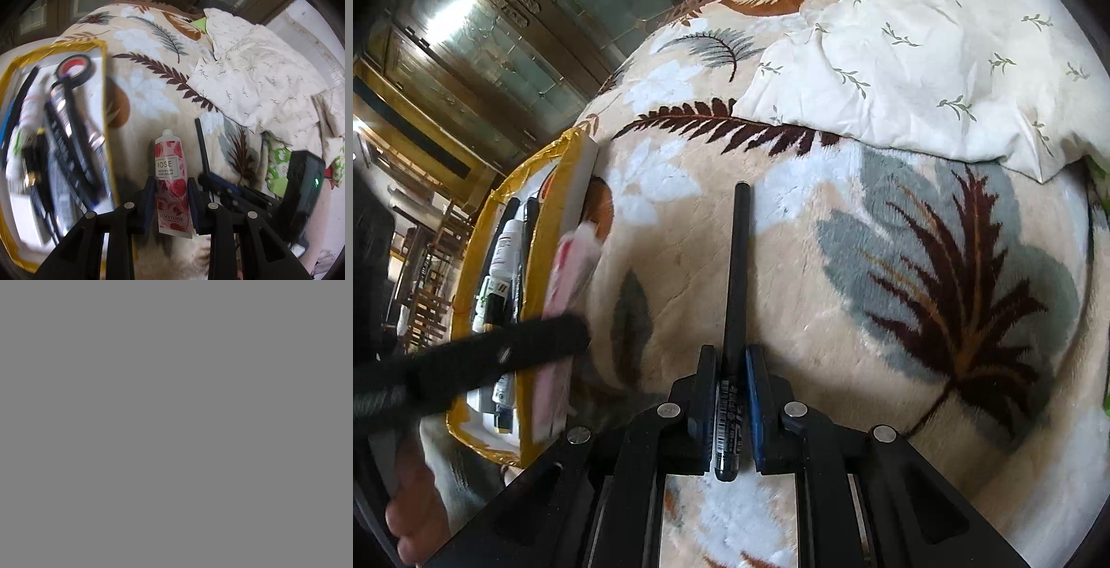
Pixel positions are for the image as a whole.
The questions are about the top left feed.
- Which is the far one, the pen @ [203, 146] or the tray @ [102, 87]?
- The pen.
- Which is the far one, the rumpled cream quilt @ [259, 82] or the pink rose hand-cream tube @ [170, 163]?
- The rumpled cream quilt.
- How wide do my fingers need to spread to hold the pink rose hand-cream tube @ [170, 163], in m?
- 0.027 metres.
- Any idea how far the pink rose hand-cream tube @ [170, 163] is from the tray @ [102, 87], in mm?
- 107 millimetres.
